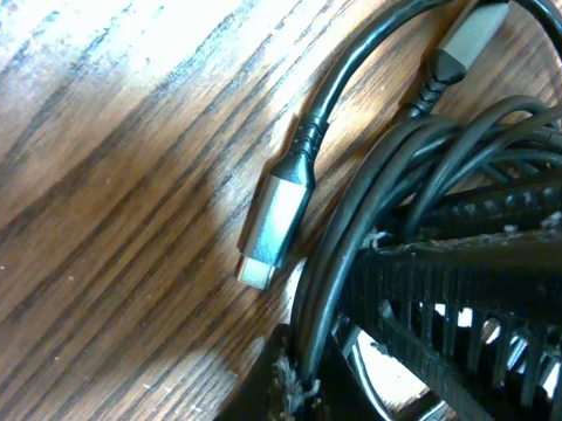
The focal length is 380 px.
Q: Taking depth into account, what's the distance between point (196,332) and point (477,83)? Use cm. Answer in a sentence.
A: My estimate is 10.4 cm.
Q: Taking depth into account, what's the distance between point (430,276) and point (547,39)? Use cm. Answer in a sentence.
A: My estimate is 9.5 cm.
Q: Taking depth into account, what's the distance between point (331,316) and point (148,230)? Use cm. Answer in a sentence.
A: My estimate is 4.5 cm.
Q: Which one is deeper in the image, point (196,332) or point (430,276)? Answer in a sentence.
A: That's point (196,332).
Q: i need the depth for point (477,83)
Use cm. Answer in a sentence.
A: Its depth is about 10.6 cm.
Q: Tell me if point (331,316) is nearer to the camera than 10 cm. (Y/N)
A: Y
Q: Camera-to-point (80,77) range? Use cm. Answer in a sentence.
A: It's 7.6 cm away.
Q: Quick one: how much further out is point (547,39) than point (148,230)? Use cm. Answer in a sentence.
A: I'd say 2.3 cm.
